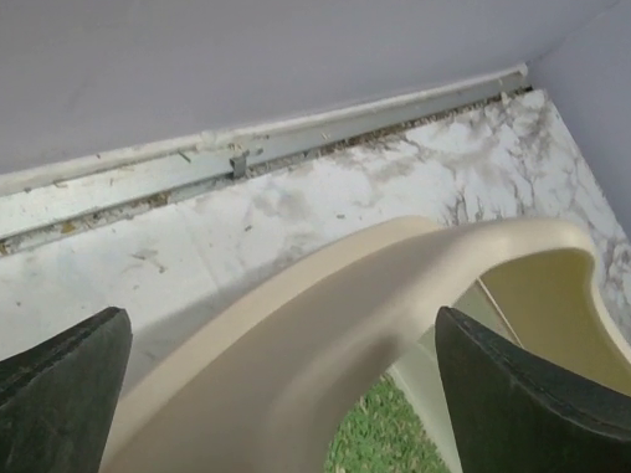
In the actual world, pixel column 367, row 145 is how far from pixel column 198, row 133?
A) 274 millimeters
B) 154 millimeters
B) 154 millimeters
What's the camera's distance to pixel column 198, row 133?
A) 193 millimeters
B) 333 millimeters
B) 333 millimeters
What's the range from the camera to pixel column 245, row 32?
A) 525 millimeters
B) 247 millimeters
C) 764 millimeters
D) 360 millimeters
B) 247 millimeters
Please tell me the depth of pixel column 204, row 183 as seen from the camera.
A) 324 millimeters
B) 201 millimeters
A) 324 millimeters
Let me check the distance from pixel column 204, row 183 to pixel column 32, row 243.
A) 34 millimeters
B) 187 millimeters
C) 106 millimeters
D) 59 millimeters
C) 106 millimeters
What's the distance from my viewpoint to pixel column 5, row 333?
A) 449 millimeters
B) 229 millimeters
B) 229 millimeters
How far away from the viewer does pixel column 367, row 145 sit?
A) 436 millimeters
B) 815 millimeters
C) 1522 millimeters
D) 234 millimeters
A) 436 millimeters
